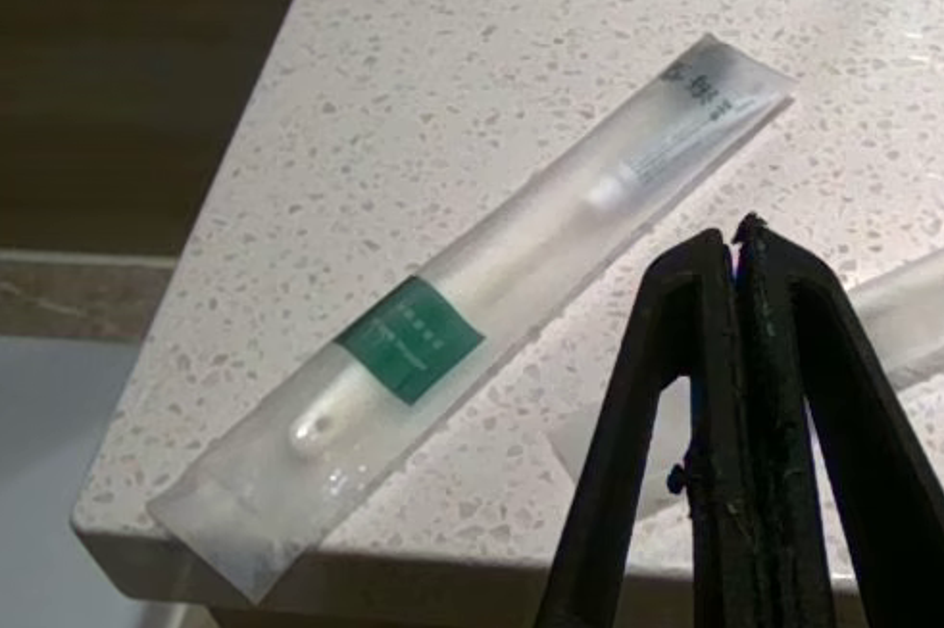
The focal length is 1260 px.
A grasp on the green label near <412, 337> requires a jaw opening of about 2.6 centimetres.
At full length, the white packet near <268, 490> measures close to 20.9 centimetres.
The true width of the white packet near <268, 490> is 3.2 centimetres.
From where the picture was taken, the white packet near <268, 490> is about 30.2 centimetres away.
